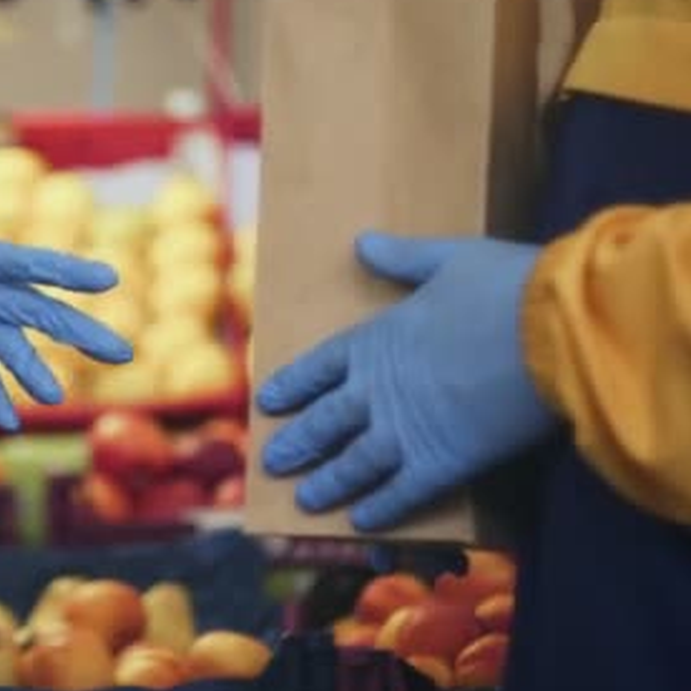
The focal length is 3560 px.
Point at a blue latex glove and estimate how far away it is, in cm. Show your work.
Position in the image: (413, 385)
Endpoints: (307, 508), (528, 247)
Span in the image = √((528 − 307)² + (508 − 247)²) = 342 px
Actual span ≈ 19.9 cm
Distance = focal length × actual span ÷ span in the image = 3560 × 19.9 ÷ 342 = 207.1 cm
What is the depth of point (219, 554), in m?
3.058
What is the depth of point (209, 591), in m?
3.050
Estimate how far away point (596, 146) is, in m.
2.065
